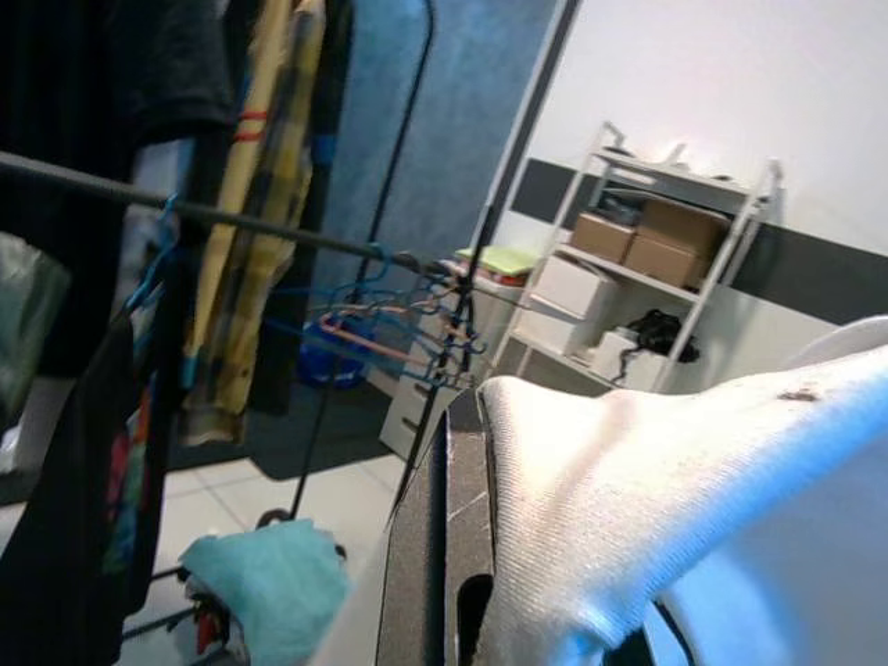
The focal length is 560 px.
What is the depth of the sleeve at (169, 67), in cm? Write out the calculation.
Physical span: about 12.0 cm
Edges: (110, 76), (225, 59)
Apparent span = sqrt((225 - 110)^2 + (76 - 59)^2) = 116 px
Distance = focal length * physical span / apparent span = 560 * 12.0 / 116 = 57.9 cm
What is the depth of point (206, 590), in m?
0.981
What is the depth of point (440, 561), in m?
0.069
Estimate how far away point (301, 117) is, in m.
0.749
